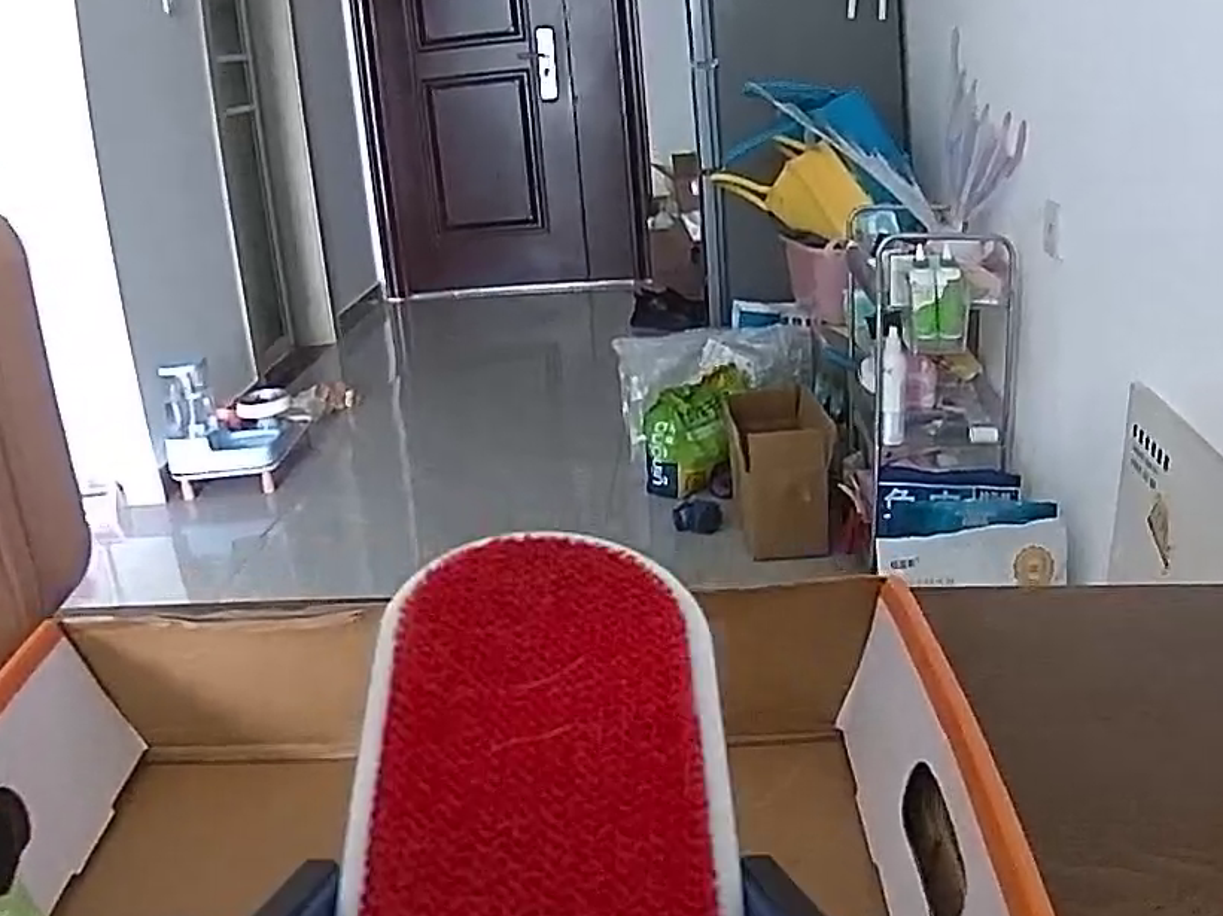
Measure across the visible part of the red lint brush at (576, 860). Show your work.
Physical size ≈ 4.8 cm
Edges: (343, 876), (739, 850)
Apparent size = √((739 - 343)² + (876 - 850)²) = 397 px
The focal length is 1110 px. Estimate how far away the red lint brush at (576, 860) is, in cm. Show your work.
Depth = focal length × physical size / apparent size = 1110 × 4.8 / 397 = 13.4 cm
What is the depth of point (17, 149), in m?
2.371
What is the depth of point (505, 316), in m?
4.238
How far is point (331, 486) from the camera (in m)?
2.875
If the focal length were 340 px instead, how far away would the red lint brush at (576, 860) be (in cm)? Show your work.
Depth = focal length × physical size / apparent size = 340 × 4.8 / 397 = 4.1 cm
